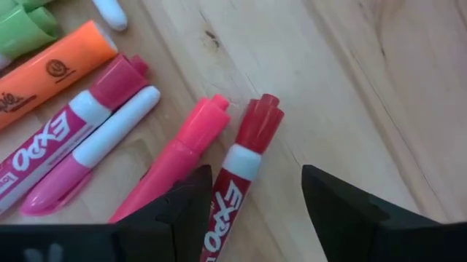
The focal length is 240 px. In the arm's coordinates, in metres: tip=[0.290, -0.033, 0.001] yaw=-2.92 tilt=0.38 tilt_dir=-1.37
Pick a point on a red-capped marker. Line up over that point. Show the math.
Red-capped marker: at (263, 117)
Spot straight below the gripper: (256, 171)
Error right in the picture ≈ 0.003 m
Error up in the picture ≈ 0.025 m
Picture right, in the arm's axes = (cos(yaw), sin(yaw)) = (cos(-2.92), sin(-2.92)) = (-0.976, -0.220)
Picture up, in the arm's axes = (-sin(yaw), cos(yaw)) = (0.220, -0.976)
Move = error right × picture right + error up × picture up = 0.003 × (-0.976, -0.220) + 0.025 × (0.220, -0.976) = (0.003, -0.025) m
Goal = tip + move = (0.290, -0.033) + (0.003, -0.025) = (0.293, -0.058) m
Distance to move = √(0.003² + (-0.025)²) = 0.025 m
Lined up already (within 0.02 m)? 0.025 ≥ 0.02, so no
